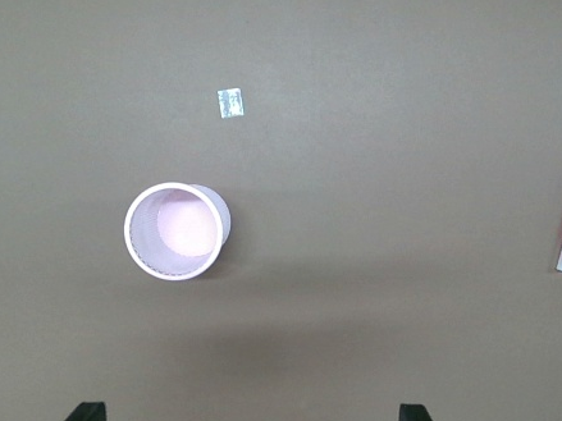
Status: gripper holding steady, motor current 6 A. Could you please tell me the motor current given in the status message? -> The motor current is 6 A.
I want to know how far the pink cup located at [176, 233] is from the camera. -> 51.9 cm
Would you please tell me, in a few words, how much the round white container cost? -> Sorry, the photo can't show that.
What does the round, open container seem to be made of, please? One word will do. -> Plastic
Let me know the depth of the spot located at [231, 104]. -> 52.7 cm
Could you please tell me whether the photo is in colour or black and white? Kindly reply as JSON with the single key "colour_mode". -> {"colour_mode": "colour"}
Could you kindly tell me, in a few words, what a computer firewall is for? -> Blocking unwanted network traffic.
